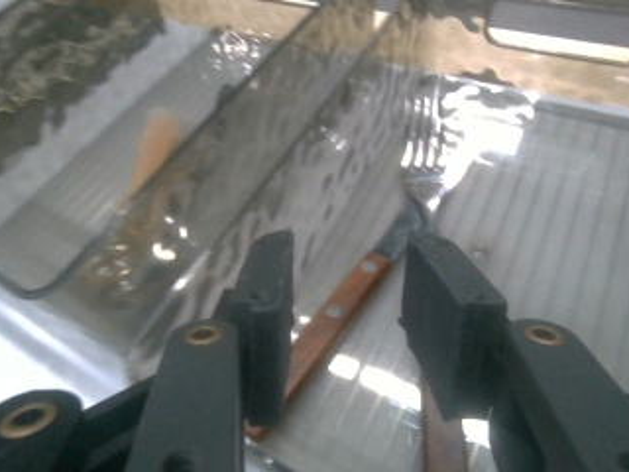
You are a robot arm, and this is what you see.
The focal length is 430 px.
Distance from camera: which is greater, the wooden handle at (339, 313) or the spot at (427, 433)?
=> the wooden handle at (339, 313)
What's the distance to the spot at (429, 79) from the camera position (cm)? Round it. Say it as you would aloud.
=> twenty-nine centimetres
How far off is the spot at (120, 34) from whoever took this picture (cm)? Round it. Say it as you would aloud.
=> twenty-nine centimetres
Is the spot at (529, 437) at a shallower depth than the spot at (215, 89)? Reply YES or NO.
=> YES
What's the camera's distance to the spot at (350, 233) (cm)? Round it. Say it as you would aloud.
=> twenty-three centimetres
